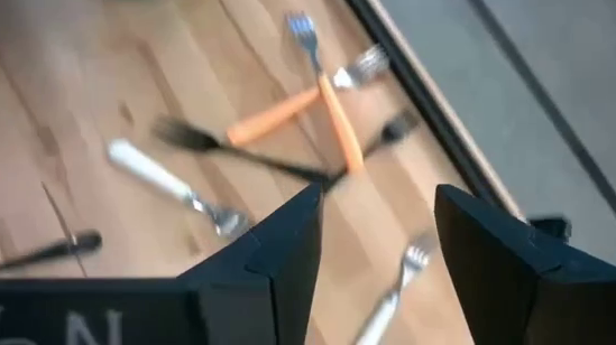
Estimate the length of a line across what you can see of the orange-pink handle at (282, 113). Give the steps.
True size: about 10.6 cm
Edge pixels: (229, 140), (319, 95)
Size in the image = sqrt((319 - 229)^2 + (140 - 95)^2) = 101 px
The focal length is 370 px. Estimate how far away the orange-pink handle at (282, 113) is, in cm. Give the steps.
Depth = focal length * true size / size in the image = 370 * 10.6 / 101 = 38.8 cm
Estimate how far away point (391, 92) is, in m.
0.433
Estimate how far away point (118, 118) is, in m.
0.351
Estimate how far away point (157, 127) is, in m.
0.357
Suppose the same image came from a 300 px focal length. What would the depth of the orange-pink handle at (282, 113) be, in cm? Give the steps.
Depth = focal length * true size / size in the image = 300 * 10.6 / 101 = 31.5 cm
